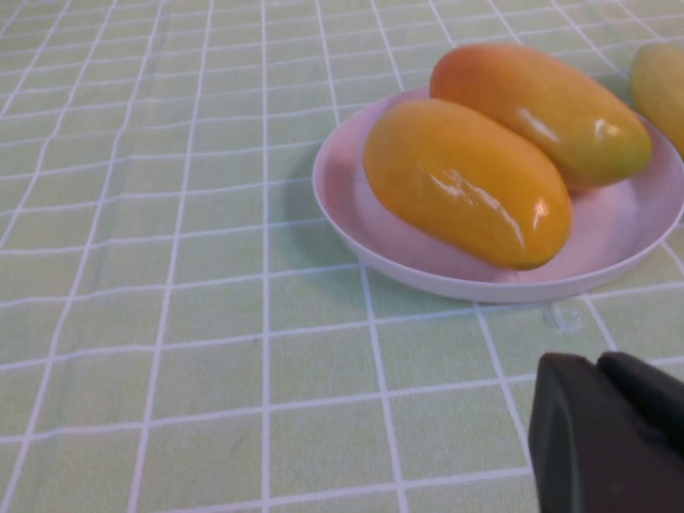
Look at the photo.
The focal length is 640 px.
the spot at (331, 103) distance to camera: 452 millimeters
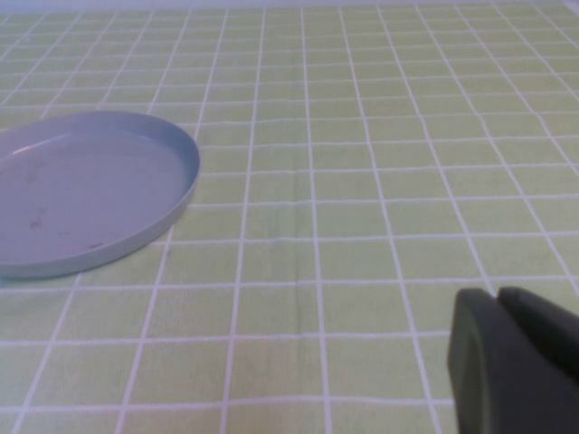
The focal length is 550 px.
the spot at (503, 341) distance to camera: 92 millimeters
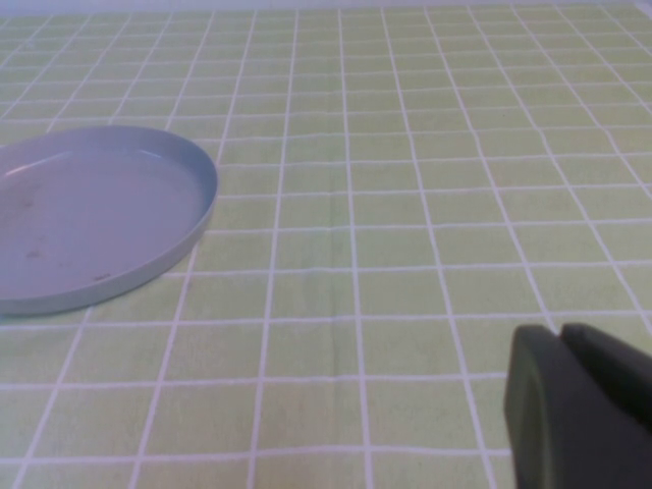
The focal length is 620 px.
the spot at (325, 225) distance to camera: 419 millimeters
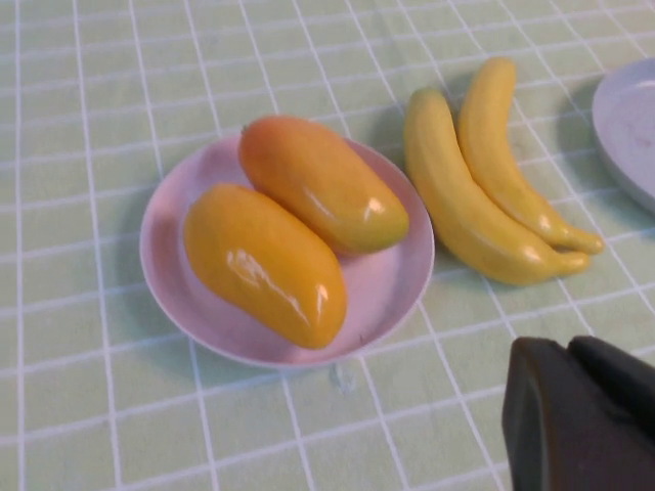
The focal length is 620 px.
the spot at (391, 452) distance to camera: 339 millimeters
